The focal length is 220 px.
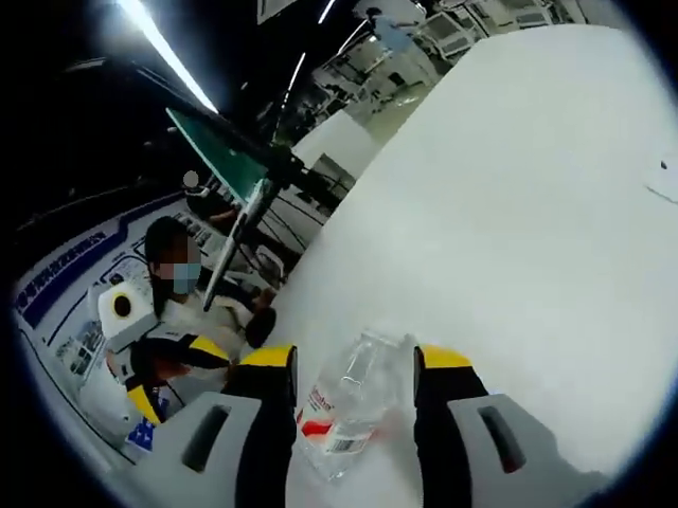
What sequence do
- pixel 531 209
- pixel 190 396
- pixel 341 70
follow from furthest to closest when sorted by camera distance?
1. pixel 341 70
2. pixel 190 396
3. pixel 531 209

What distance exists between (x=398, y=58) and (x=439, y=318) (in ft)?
13.660

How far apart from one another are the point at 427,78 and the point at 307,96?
2934 mm

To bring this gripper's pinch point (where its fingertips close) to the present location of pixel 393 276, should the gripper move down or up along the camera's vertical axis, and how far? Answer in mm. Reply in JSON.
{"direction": "up", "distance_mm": 24}

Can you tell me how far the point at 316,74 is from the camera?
396.4cm

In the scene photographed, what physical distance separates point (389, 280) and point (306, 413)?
0.508 feet

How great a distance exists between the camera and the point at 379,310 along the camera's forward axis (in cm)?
22.1

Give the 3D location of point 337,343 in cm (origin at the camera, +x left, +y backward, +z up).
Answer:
(1.6, -24.1, -11.2)

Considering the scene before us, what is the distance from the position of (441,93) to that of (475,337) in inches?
19.11

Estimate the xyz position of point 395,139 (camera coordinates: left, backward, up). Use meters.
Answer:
(-0.093, -0.423, 0.225)

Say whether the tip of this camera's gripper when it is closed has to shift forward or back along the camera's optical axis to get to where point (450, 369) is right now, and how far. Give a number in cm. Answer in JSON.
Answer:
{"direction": "back", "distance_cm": 5.1}

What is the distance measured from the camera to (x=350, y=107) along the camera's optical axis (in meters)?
3.933

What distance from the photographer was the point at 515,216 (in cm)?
15.0

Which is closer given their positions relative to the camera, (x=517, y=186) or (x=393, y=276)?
(x=517, y=186)

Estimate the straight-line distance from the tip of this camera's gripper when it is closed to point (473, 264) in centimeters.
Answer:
10.6

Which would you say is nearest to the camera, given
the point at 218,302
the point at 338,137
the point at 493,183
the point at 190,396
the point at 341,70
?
the point at 493,183

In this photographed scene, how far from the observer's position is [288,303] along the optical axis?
39.7cm

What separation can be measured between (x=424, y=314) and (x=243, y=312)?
756 mm

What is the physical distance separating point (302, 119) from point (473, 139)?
525.6 centimetres

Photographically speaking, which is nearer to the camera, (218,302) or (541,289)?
(541,289)

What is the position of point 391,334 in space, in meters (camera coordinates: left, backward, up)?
(-0.037, -0.193, -0.081)

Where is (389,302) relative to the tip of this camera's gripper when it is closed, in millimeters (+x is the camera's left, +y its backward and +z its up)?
(-27, -90, 0)

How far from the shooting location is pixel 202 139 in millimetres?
317

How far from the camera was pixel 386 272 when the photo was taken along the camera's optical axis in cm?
24.4

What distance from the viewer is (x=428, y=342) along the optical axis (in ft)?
0.525

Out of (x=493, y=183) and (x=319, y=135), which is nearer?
(x=493, y=183)

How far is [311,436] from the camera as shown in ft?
0.383
